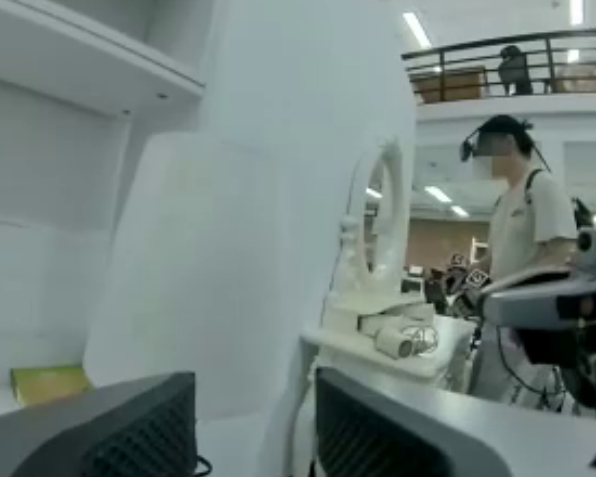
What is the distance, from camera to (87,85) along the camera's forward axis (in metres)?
0.401

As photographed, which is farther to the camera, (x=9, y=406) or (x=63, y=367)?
(x=63, y=367)

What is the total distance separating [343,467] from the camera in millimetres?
86

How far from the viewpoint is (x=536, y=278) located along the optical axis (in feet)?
0.889

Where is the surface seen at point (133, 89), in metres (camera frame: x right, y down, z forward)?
(-0.239, -0.219, 0.416)

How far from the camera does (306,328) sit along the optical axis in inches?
46.18

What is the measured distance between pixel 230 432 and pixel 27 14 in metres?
1.061

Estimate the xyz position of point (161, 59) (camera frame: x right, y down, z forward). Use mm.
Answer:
(-173, -232, 365)

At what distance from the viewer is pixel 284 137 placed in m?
0.990

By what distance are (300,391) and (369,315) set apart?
0.388 m

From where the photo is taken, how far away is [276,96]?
942mm

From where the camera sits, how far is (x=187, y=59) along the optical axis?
43.7 cm

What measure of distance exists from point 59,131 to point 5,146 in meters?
0.098

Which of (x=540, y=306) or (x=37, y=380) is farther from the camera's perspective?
(x=37, y=380)

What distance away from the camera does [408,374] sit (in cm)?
90.0

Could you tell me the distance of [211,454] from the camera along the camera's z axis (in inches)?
32.77

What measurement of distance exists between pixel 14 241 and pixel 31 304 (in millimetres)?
114

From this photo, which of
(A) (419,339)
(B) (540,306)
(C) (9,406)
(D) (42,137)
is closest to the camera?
(B) (540,306)

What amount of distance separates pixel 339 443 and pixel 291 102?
41.00 inches

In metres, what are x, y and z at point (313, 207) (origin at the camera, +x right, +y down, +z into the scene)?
(0.054, -0.111, 1.149)

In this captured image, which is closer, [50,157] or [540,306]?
[540,306]

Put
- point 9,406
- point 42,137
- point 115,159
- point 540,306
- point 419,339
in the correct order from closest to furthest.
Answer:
1. point 540,306
2. point 9,406
3. point 42,137
4. point 115,159
5. point 419,339

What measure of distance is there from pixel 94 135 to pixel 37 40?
263mm
